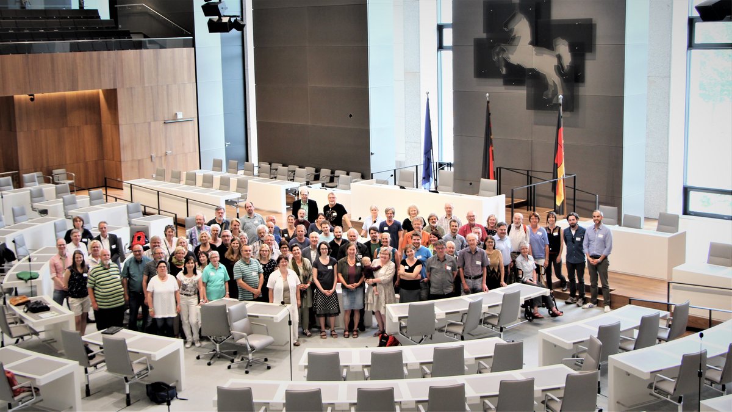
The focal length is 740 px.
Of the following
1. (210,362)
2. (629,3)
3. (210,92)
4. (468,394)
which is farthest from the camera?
(210,92)

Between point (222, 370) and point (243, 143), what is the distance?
1659 cm

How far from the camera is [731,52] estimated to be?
14828mm

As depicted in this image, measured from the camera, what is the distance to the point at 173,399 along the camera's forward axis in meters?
8.33

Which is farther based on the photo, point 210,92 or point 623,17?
point 210,92

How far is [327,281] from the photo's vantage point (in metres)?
9.88

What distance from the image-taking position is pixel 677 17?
15492 millimetres

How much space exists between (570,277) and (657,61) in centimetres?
776

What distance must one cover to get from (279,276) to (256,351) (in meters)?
1.02

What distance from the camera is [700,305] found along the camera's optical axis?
10.2 meters

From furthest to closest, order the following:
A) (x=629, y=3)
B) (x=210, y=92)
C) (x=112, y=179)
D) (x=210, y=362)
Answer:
(x=210, y=92)
(x=112, y=179)
(x=629, y=3)
(x=210, y=362)

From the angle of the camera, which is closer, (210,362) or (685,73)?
(210,362)

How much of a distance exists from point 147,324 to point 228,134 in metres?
15.0

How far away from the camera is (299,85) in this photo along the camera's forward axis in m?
20.7

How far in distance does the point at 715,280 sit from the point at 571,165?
6403mm

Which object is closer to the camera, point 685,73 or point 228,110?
point 685,73

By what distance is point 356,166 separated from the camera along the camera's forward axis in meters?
19.5

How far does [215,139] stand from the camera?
926 inches

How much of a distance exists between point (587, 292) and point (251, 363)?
520 cm

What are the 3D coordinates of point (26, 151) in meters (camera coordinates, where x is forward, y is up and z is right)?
(20.31, 1.48, -9.28)

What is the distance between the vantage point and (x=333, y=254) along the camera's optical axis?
10.5 m

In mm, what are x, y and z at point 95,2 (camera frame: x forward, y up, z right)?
(23469, 6435, -8545)

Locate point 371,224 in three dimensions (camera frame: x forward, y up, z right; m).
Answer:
(11.83, -0.30, 0.09)
